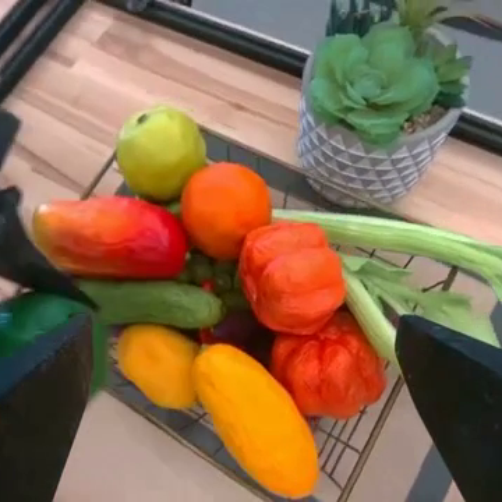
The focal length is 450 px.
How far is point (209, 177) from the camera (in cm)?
32.8
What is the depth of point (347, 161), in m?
0.384
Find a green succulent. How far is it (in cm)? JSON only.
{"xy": [381, 103], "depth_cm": 34.0}
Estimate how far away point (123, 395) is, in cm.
44.5
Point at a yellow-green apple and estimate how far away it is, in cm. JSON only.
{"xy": [159, 149], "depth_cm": 34.1}
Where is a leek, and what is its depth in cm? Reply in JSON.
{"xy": [423, 243], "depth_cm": 30.3}
